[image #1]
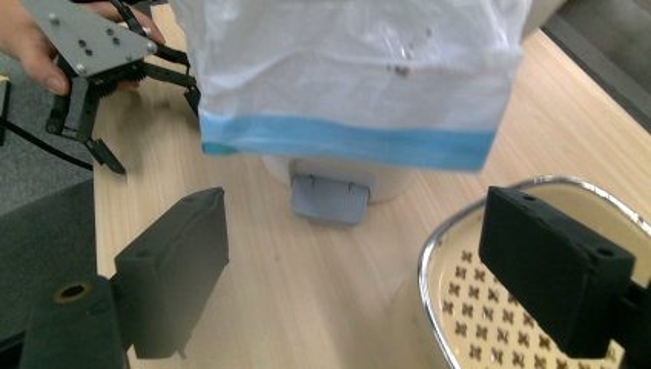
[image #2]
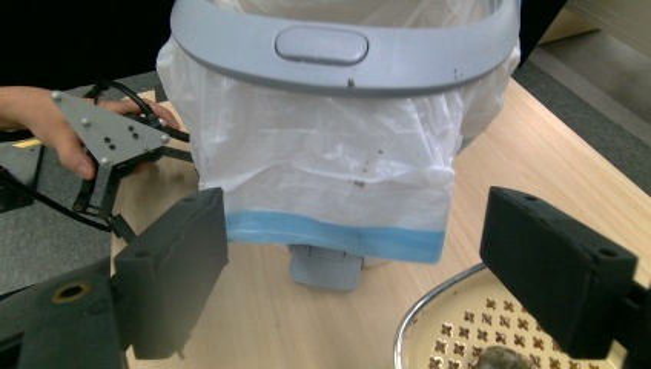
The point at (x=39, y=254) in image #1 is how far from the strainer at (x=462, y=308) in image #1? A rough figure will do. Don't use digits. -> Four hundred ten millimetres.
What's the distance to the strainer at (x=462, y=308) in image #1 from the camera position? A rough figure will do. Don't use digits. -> One hundred eighty-eight millimetres.
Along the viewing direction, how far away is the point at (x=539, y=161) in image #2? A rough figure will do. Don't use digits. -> Four hundred twenty-eight millimetres.
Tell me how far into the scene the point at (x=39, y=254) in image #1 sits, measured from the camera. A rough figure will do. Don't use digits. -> Three hundred forty-seven millimetres.
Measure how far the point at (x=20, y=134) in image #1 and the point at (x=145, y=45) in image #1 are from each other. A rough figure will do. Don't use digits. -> Four hundred seventeen millimetres.
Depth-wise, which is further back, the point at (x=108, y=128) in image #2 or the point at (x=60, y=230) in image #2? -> The point at (x=60, y=230) in image #2.
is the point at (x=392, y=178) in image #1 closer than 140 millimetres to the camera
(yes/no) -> No.
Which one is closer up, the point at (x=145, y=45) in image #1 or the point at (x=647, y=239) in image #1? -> The point at (x=647, y=239) in image #1.
